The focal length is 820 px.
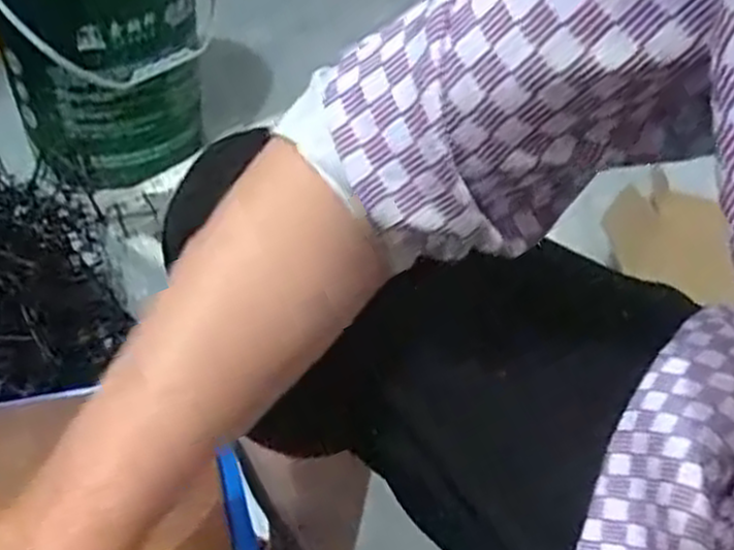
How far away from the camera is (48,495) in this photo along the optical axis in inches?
11.37

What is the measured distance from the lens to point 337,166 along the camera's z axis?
0.319 metres

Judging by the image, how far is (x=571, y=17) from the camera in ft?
0.876

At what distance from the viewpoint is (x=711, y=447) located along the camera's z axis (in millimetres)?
358

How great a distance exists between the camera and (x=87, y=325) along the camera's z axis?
2.955 feet

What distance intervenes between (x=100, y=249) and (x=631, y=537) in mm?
720

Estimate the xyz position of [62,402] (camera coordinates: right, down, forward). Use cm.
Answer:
(-18.7, 7.8, 47.8)

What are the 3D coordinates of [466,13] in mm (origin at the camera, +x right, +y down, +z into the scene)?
(31, -84, 292)

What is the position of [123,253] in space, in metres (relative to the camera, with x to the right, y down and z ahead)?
(-0.287, -0.024, 0.944)

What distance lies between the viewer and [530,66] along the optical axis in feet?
0.913

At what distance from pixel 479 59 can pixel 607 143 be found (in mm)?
58

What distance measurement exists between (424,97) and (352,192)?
0.045m

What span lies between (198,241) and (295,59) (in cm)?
118.7

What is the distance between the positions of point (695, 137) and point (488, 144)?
74mm

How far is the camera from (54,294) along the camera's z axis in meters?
0.879

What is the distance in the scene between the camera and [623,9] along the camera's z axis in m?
0.262

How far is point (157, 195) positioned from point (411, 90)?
2.258 feet

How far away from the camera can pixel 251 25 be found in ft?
4.920
